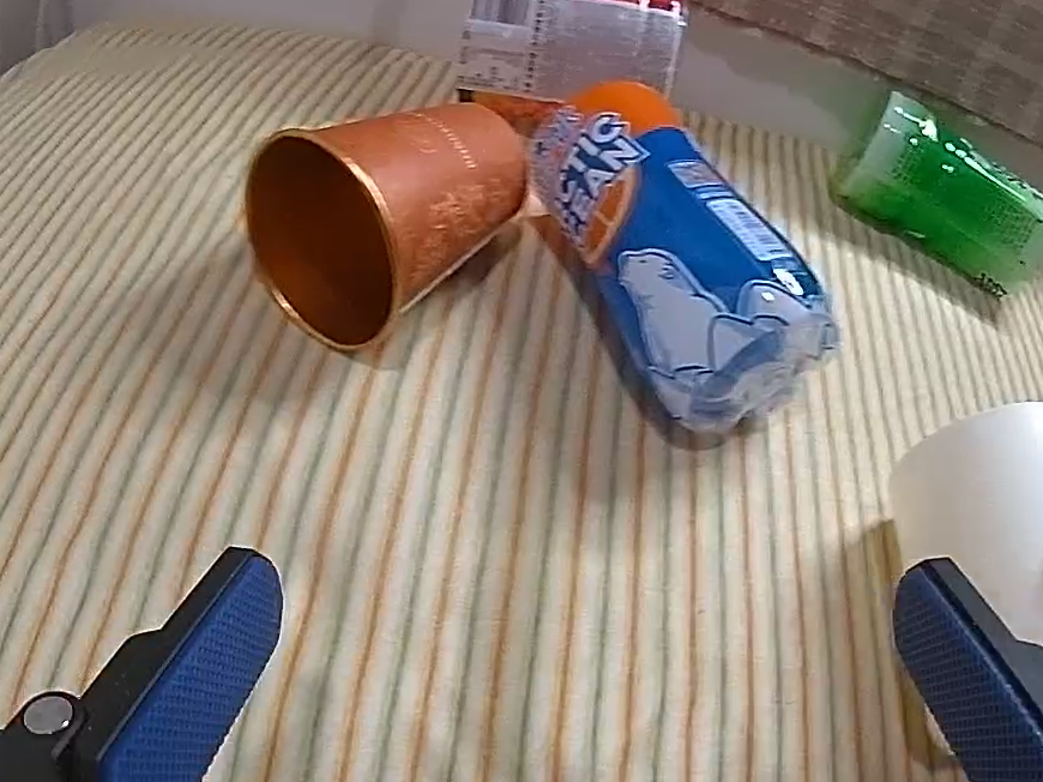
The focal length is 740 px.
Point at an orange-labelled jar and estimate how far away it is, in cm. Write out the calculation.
Pixel: (686, 263)
Endpoints: (603, 295), (751, 206)
Span in pixels = √((751 - 603)² + (295 - 206)²) = 173 px
True span ≈ 5.7 cm
Distance from the camera = focal length · true span / span in pixels = 740 · 5.7 / 173 = 24.4 cm
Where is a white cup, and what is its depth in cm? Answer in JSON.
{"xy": [1012, 523], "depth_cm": 17.9}
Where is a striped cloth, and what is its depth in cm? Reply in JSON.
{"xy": [460, 553], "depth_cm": 20.6}
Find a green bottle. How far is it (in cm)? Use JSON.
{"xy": [946, 193], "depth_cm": 33.8}
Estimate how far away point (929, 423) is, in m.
0.286
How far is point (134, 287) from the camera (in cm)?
23.3
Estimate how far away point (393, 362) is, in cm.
24.2
